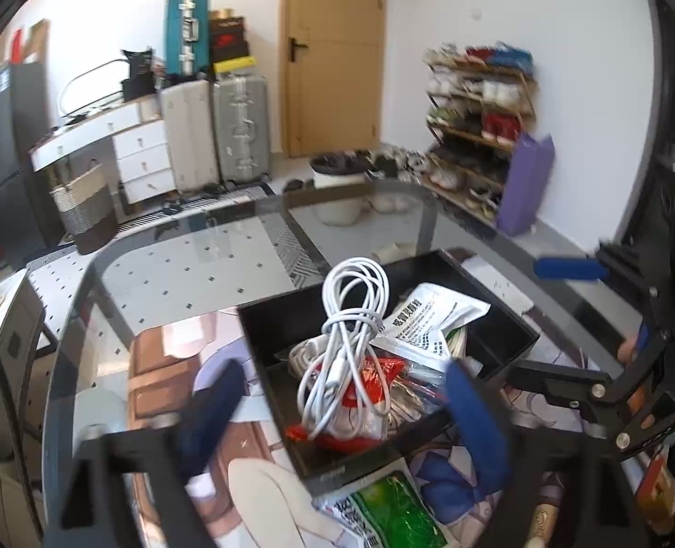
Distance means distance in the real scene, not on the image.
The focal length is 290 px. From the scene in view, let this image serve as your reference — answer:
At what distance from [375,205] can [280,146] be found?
6.529 feet

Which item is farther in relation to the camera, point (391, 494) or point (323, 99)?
point (323, 99)

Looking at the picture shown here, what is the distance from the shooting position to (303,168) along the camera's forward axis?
6.758 ft

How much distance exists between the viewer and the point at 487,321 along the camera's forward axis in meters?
0.200

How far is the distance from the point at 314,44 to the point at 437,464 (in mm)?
2519

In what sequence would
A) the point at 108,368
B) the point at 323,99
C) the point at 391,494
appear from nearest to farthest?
the point at 391,494, the point at 108,368, the point at 323,99

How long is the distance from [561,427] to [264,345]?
0.266m

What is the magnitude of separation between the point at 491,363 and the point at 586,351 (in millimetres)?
169

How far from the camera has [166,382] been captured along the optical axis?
0.674 feet

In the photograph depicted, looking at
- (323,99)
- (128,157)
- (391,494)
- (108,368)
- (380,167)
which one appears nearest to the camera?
(391,494)

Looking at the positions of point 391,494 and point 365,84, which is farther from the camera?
point 365,84

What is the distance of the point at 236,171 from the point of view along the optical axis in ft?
5.467

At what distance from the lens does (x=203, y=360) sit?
22.9cm

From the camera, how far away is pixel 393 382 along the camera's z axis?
6.81 inches

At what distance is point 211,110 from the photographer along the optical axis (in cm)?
140.3

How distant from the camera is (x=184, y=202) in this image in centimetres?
158.9

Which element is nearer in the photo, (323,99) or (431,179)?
(431,179)

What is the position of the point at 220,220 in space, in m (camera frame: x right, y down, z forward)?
(-0.202, -0.093, 0.458)

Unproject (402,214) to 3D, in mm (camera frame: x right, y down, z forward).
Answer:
(115, -105, 488)

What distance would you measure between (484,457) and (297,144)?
2486 millimetres

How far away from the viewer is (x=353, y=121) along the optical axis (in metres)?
2.300

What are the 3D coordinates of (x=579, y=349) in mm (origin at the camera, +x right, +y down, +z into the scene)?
(275, 83, 230)

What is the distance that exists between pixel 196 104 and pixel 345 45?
1.358 meters
